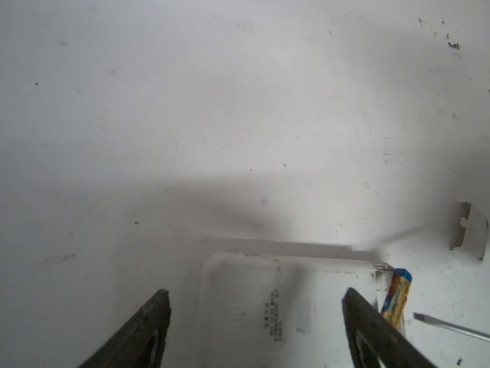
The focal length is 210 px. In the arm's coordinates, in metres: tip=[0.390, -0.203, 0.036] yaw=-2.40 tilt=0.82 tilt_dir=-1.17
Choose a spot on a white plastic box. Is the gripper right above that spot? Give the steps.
White plastic box: at (235, 318)
Where the gripper would land: (246, 294)
Error right in the image ≈ -0.005 m
Error up in the image ≈ -0.009 m
Image right, in the arm's axes = (cos(yaw), sin(yaw)) = (cos(-2.40), sin(-2.40)) = (-0.737, -0.675)
Image up, in the arm's axes = (-sin(yaw), cos(yaw)) = (0.675, -0.737)
Move = error right · image right + error up · image up = -0.005 · (-0.737, -0.675) + (-0.009) · (0.675, -0.737) = (-0.002, 0.010) m
Target = tip + move = (0.390, -0.203) + (-0.002, 0.010) = (0.388, -0.193) m
Distance to move = √((-0.002)² + 0.010²) = 0.010 m
Lined up (within 0.02 m)? 0.010 < 0.02, so yes
